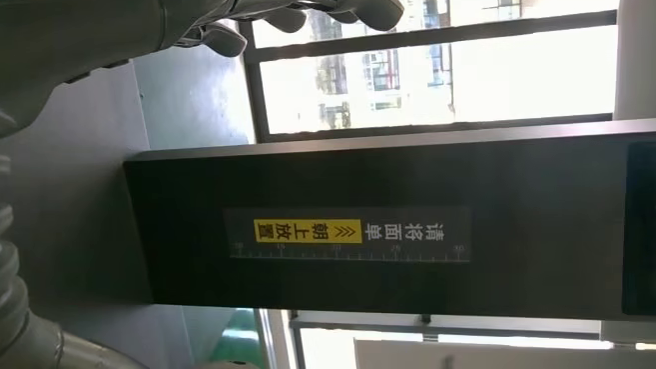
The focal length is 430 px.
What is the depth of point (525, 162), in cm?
31.9
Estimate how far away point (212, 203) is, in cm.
38.4
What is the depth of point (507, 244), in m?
0.333
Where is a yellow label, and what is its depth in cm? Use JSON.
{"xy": [349, 231], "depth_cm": 36.0}
